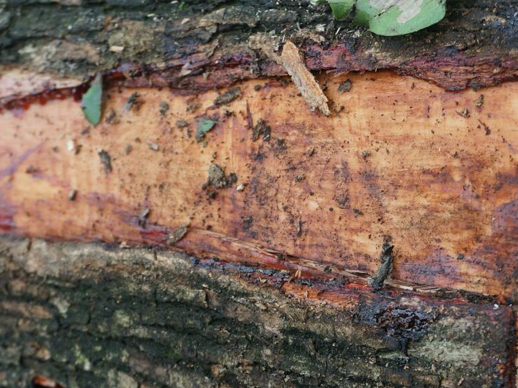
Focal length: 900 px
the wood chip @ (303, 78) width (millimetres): 8
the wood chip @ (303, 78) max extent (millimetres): 36
